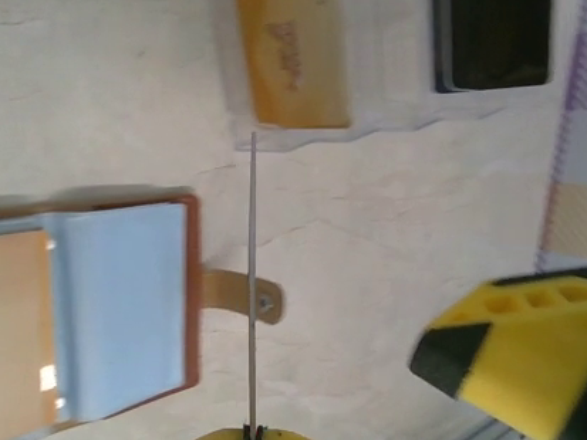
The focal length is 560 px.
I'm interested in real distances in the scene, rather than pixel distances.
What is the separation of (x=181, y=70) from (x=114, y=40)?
0.04 m

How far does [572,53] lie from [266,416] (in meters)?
0.52

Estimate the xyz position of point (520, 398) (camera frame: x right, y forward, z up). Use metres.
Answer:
(0.072, 0.178, -0.057)

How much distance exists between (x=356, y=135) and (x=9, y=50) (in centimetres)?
15.9

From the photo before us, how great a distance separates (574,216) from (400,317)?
369 mm

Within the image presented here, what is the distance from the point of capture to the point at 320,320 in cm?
37.8

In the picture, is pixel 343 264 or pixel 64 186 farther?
pixel 343 264

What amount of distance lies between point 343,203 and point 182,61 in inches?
6.06

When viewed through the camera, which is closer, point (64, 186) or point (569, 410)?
point (569, 410)

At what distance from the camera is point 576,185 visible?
0.71m

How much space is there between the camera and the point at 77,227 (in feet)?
0.74

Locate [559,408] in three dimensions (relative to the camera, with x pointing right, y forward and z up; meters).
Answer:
(0.085, 0.181, -0.060)

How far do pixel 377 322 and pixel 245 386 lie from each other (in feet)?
0.45

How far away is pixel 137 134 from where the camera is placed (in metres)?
0.25

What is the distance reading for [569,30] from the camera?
62.3 centimetres

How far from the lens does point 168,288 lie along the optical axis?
0.876ft

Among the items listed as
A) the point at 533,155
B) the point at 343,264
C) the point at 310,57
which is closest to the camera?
the point at 310,57

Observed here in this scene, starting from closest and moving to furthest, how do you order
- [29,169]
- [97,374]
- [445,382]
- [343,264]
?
[445,382] < [29,169] < [97,374] < [343,264]

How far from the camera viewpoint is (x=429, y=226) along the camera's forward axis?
1.533 feet

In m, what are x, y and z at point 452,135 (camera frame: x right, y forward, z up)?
(0.129, 0.470, 0.068)

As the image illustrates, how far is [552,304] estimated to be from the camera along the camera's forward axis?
0.578 ft

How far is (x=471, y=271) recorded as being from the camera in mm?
543

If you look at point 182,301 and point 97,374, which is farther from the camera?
point 182,301
